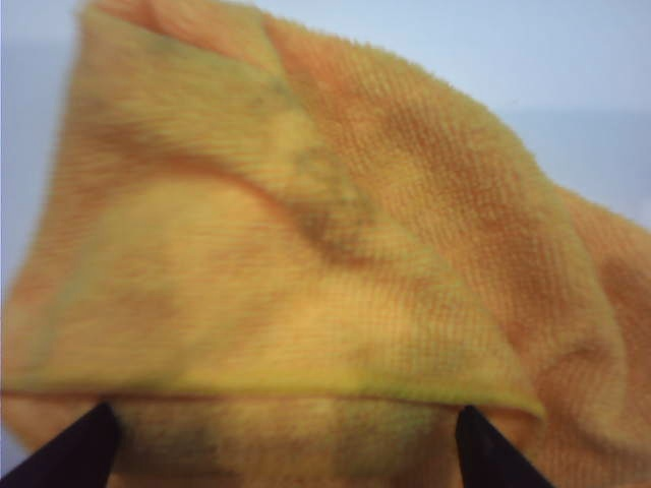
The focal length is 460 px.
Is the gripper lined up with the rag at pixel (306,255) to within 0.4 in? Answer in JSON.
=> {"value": false}
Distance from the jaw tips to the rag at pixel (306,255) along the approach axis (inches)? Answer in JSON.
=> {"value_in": 1.2}
